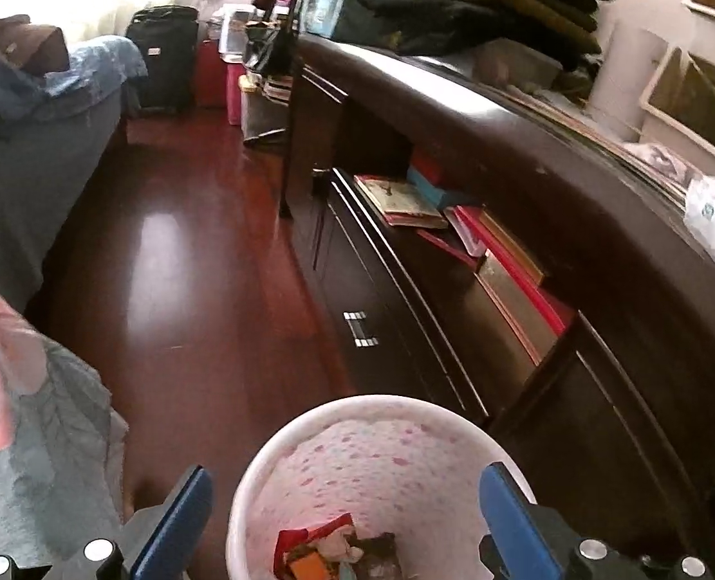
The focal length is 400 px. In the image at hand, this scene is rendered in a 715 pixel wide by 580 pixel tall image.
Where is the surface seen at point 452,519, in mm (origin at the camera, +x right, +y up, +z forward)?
(93, -213, 318)

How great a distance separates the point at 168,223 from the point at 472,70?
1.119 m

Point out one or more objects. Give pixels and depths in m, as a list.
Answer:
- long dark cabinet [479,132]: 0.360 m
- bin [247,498]: 0.209 m
- glossy red-brown wooden floor [195,280]: 1.053 m

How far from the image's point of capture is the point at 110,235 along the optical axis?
114.1 centimetres

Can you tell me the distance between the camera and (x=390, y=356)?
0.591 meters

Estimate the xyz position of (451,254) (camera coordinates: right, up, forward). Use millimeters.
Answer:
(151, 59, 626)

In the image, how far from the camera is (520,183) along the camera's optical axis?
0.317 metres

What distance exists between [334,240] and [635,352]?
64.6cm

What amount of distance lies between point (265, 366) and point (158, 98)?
2.096 m

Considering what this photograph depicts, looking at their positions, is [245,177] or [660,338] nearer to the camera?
[660,338]

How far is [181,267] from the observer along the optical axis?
1082mm

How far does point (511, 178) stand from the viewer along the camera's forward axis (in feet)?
1.068

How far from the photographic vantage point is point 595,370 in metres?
0.253

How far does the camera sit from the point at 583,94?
48.3cm

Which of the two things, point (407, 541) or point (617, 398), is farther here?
point (407, 541)

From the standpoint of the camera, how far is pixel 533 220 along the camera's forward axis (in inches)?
12.13

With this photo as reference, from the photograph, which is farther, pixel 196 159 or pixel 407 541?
pixel 196 159

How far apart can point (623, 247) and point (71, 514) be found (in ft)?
1.281
